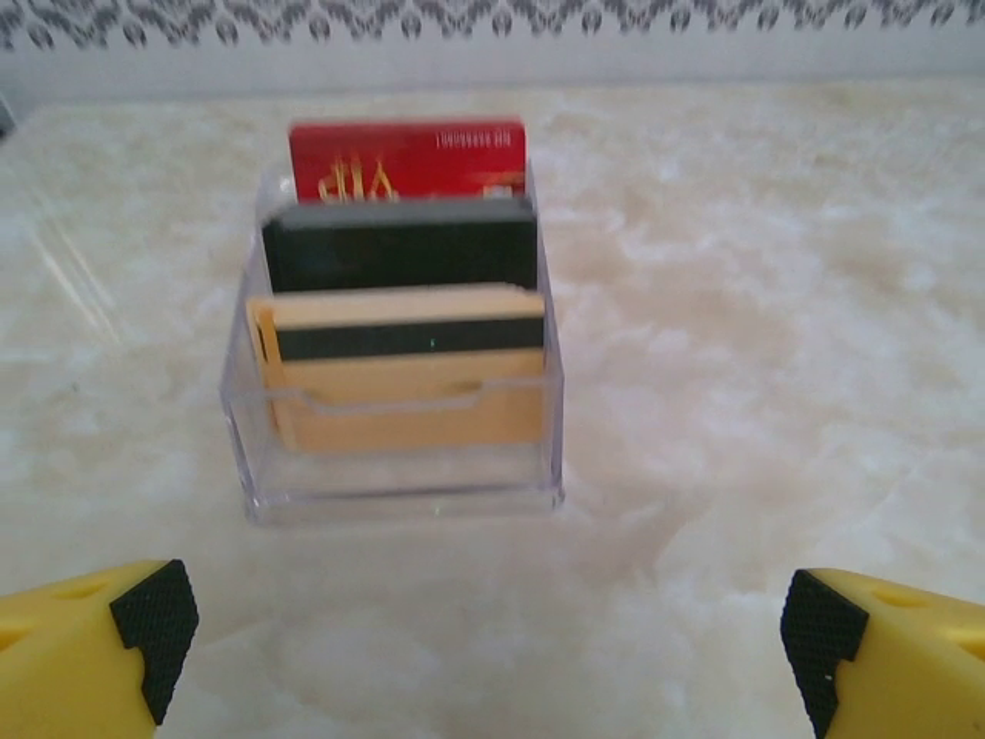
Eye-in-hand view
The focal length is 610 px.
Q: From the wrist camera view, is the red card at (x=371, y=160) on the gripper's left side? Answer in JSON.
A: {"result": true}
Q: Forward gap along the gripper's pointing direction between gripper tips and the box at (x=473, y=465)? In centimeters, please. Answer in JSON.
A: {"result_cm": 11.1}
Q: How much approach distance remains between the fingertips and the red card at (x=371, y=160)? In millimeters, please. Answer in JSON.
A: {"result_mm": 163}
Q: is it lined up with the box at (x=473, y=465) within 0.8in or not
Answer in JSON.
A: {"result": false}
